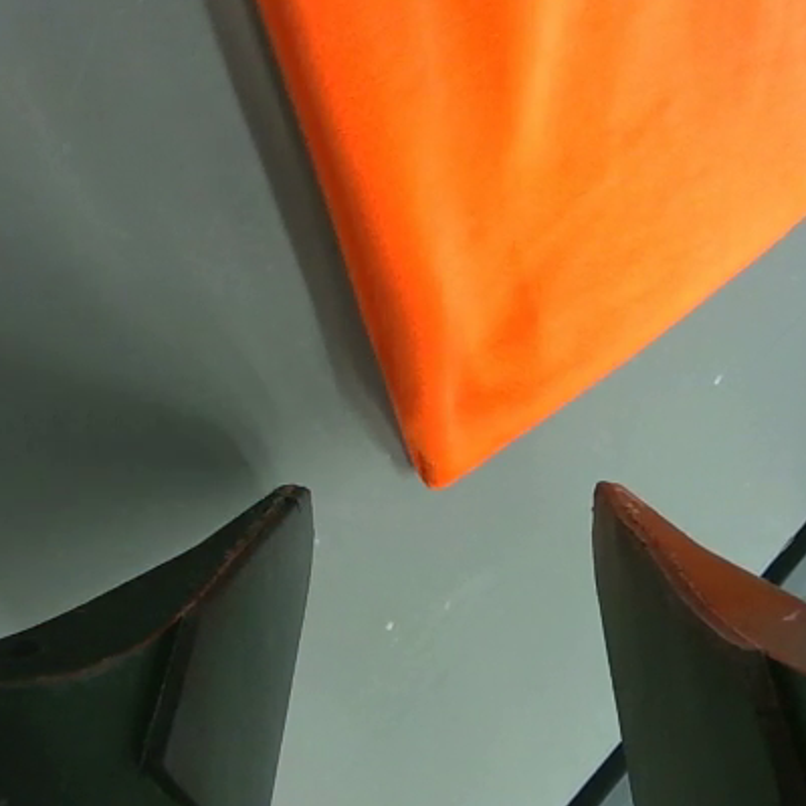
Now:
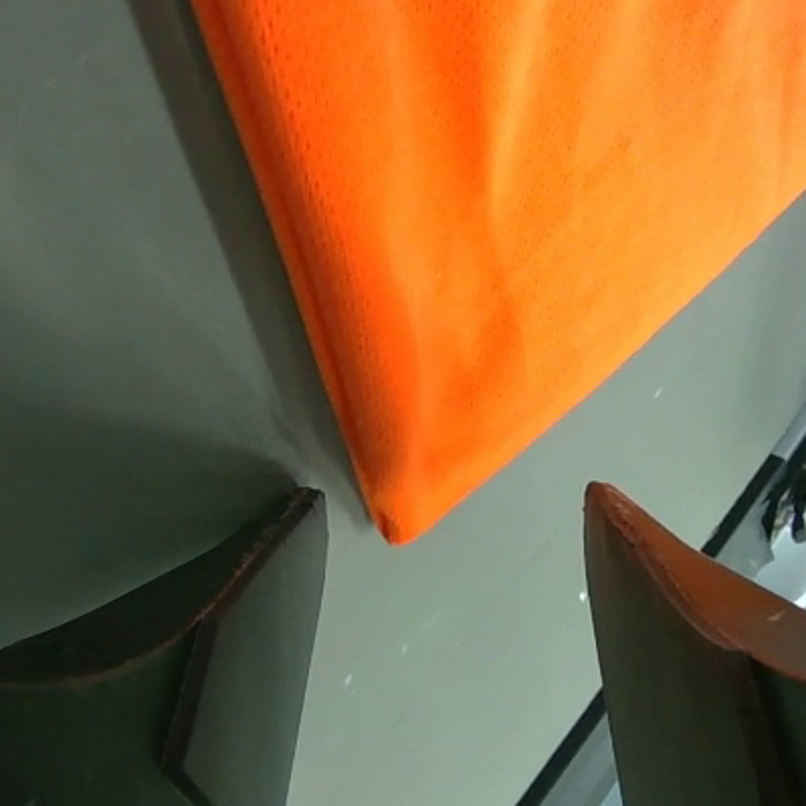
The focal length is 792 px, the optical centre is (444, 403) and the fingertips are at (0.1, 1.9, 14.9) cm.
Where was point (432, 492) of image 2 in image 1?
[469, 438]
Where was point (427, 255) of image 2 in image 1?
[462, 200]
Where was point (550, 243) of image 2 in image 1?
[586, 199]
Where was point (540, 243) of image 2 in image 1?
[576, 198]
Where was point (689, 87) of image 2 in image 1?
[728, 51]
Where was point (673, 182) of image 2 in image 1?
[711, 149]
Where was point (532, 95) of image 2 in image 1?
[566, 52]
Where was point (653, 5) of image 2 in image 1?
out of view
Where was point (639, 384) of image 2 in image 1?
[696, 369]
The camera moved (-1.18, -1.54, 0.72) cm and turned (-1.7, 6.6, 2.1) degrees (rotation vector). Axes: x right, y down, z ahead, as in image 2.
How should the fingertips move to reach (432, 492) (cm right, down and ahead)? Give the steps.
Same point in image 1: (469, 438)
Lens distortion: small
Without the rotation = (469, 438) rotated by (1.7, -6.6, -2.1) degrees = (378, 415)
Disparity in y = 415 - 492 = -77 px
Pixels from centre = 415 - 403 = 12 px
Depth = (focal length × move down - pixels from centre × move ahead) / disparity = (792 × (-1.54) - 12 × 0.72) / (-77) = (-1219.68 - 8.64) / (-77) = -1228.32 / (-77) = 16.0 cm
Right of the camera = (x - centre x) × depth / focal length = (432 - 444) × 16.0 / 792 = -0.2 cm
Down from the camera = (y - centre y) × depth / focal length = (492 - 403) × 16.0 / 792 = 1.8 cm
Offset = (right, down, depth) - fingertips = (-0.2, 1.8, 16.0) - (0.1, 1.9, 14.9) = (-0.3, -0.1, 1.1) cm
Between the fingers? maybe
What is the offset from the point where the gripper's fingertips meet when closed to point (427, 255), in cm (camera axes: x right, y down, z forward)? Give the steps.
Same point in image 1: (462, 200)
Lens distortion: small
Without the rotation = (462, 200) rotated by (1.7, -6.6, -2.1) degrees = (362, 175)
Disparity in y = 175 - 255 = -80 px
Pixels from centre = 175 - 403 = -228 px
Depth = (focal length × move down - pixels from centre × move ahead) / disparity = (792 × (-1.54) - (-228) × 0.72) / (-80) = (-1219.68 - (-164.16)) / (-80) = -1055.52 / (-80) = 13.2 cm
Right of the camera = (x - centre x) × depth / focal length = (427 - 444) × 13.2 / 792 = -0.3 cm
Down from the camera = (y - centre y) × depth / focal length = (255 - 403) × 13.2 / 792 = -2.5 cm
Offset = (right, down, depth) - fingertips = (-0.3, -2.5, 13.2) - (0.1, 1.9, 14.9) = (-0.4, -4.4, -1.7) cm
Between the fingers? no
